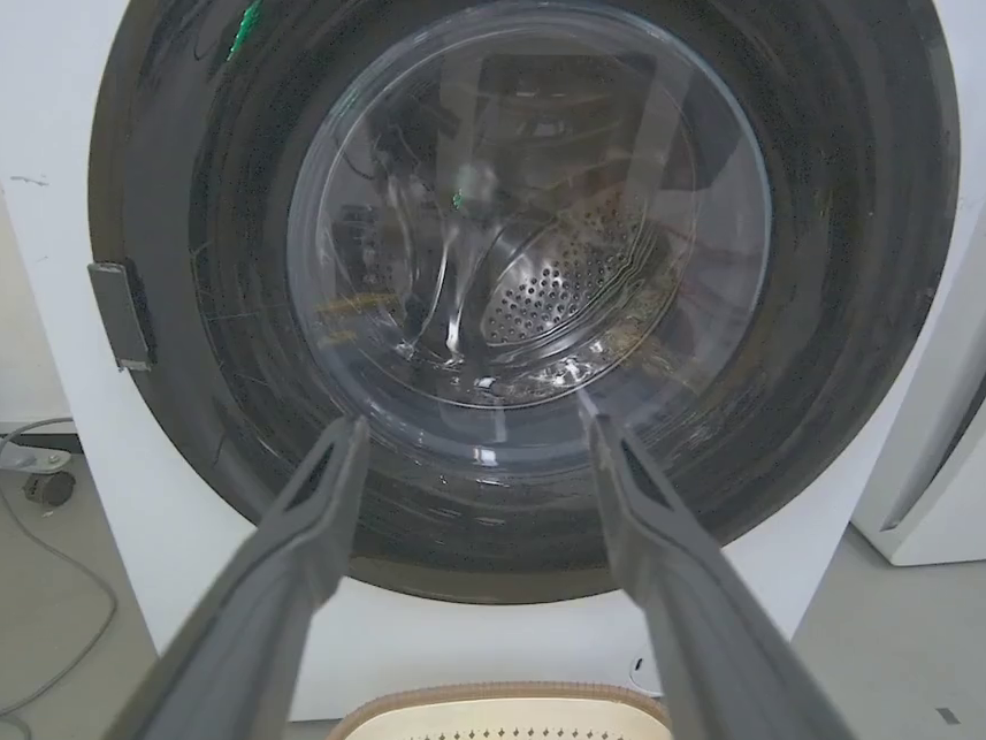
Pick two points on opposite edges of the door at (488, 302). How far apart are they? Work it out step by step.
Physical size ≈ 46.4 cm
Opposite edges: (132, 302), (930, 302)
Apparent size = 930 − 132 = 798 px
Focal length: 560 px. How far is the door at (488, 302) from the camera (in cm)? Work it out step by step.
Depth = focal length × physical size ÷ apparent size = 560 × 46.4 ÷ 798 = 32.6 cm
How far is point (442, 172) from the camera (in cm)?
35.1
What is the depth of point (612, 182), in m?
0.367
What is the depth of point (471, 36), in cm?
30.0
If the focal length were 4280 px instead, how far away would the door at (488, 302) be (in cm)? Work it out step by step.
Depth = focal length × physical size ÷ apparent size = 4280 × 46.4 ÷ 798 = 248.9 cm
